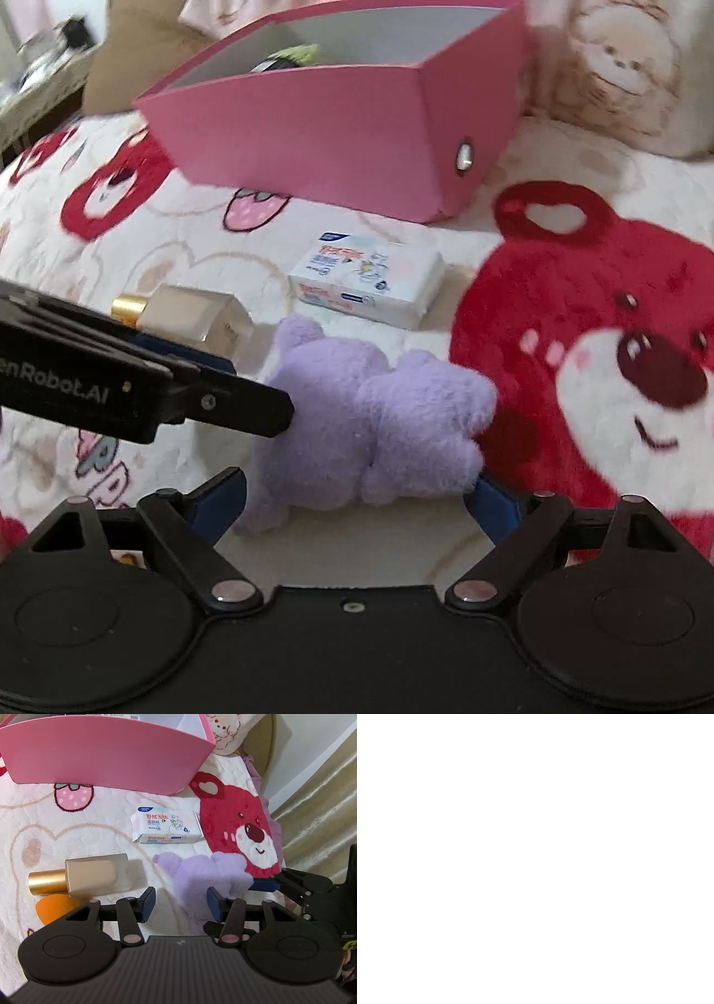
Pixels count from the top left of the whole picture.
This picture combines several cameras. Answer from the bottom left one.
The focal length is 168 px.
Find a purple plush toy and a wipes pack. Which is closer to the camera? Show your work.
Purple plush toy: at (200, 879), depth ≈ 17.1 cm
Wipes pack: at (166, 828), depth ≈ 19.7 cm
Compare the depths: 17.1 < 19.7
Closer: purple plush toy
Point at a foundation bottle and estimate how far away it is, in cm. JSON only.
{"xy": [89, 874], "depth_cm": 13.6}
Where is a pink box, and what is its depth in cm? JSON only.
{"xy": [107, 754], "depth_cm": 15.3}
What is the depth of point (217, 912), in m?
0.111
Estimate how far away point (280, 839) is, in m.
0.316
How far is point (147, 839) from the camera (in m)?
0.192
